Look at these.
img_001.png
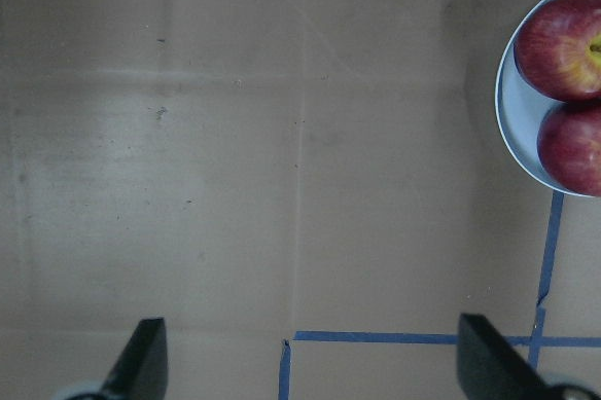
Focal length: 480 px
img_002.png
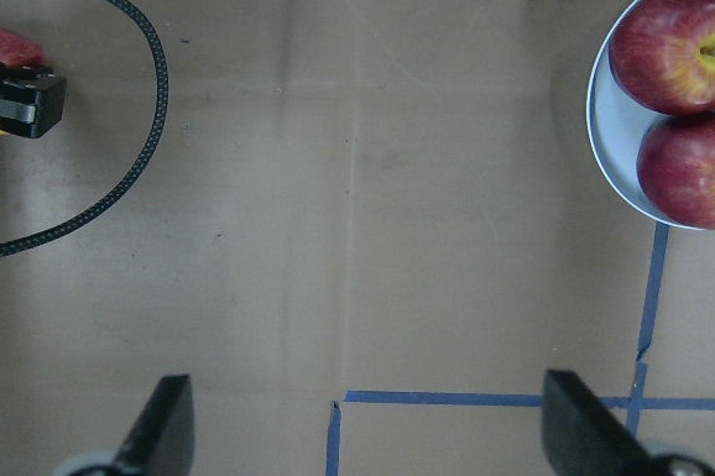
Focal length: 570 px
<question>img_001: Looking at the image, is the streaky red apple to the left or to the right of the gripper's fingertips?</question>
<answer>right</answer>
